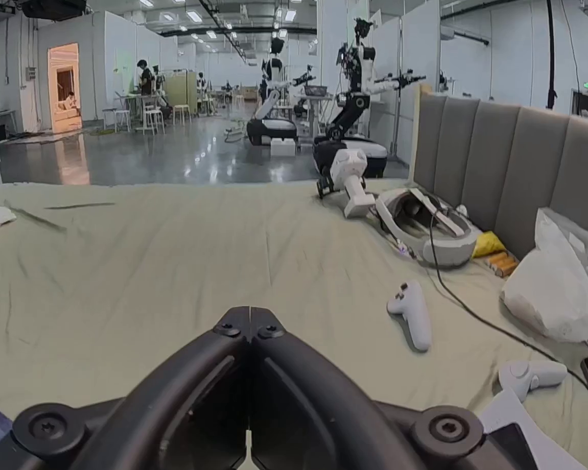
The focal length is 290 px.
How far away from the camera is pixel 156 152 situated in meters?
3.50

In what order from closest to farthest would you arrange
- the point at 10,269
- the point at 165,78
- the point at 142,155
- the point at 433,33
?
the point at 10,269
the point at 433,33
the point at 142,155
the point at 165,78

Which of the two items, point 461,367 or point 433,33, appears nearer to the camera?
point 461,367

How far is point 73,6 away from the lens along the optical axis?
3740 mm

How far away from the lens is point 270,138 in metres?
3.72

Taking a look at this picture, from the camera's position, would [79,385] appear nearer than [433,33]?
Yes

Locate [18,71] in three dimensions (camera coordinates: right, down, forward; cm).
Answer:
(-632.9, -351.1, 379.2)

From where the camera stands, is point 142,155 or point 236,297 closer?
point 236,297

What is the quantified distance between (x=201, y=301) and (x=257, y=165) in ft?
9.06

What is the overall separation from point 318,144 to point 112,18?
640.3cm

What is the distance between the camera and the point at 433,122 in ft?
2.93

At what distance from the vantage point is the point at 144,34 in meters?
5.36

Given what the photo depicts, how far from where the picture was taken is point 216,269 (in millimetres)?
551

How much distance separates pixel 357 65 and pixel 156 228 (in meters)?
2.31

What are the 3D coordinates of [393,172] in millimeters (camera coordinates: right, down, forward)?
(1067, -629, 2928)

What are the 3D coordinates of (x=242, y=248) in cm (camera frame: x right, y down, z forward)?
(-11.1, 3.1, 62.5)

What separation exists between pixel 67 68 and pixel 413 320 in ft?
26.99

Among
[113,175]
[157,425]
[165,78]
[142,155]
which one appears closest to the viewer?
[157,425]

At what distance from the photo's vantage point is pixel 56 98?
495.0 centimetres

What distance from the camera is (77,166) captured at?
2.91 metres

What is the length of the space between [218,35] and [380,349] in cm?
752.5

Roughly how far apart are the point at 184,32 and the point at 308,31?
312.4 cm

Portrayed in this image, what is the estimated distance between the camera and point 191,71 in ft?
19.11
